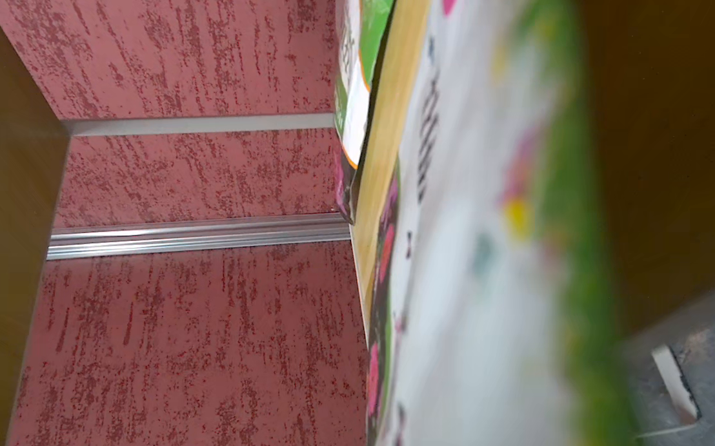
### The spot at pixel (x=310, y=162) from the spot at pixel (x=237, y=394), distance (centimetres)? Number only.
32.6

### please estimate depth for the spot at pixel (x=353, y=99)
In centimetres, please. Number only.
18.2

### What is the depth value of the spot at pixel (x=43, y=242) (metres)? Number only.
0.231

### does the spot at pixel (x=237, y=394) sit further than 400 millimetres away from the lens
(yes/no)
yes

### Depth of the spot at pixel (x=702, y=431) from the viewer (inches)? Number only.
8.0

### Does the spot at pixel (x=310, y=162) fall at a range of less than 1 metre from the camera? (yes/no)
yes

